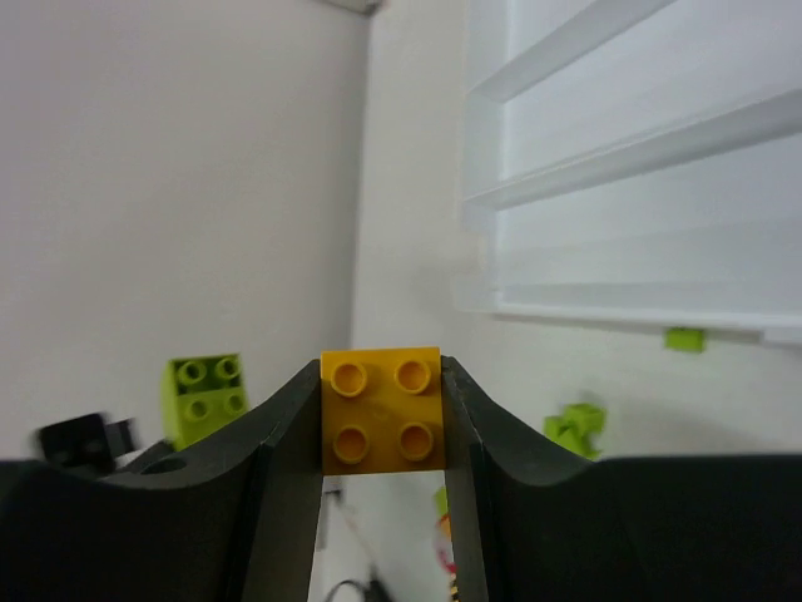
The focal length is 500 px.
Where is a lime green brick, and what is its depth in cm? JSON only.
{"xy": [204, 398], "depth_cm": 21.1}
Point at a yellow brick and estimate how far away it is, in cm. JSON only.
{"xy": [380, 398], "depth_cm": 12.8}
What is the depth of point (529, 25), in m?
0.343
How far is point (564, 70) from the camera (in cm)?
30.8
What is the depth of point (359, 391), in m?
0.125
